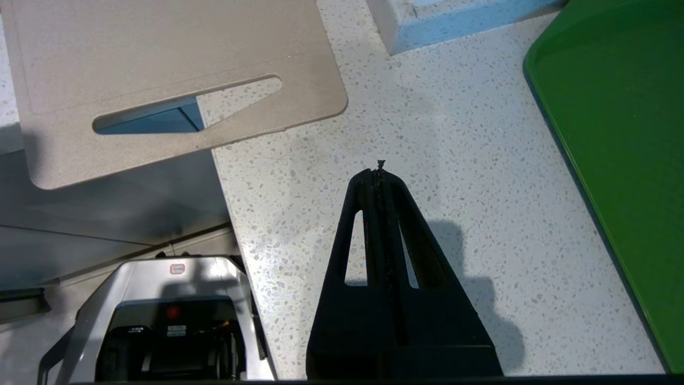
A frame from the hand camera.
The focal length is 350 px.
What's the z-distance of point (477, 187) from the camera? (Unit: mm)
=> 289 mm.
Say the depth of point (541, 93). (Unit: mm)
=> 306 mm.
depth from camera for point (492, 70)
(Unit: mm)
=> 318 mm.
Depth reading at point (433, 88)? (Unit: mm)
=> 308 mm.
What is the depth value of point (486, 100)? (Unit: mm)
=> 311 mm.
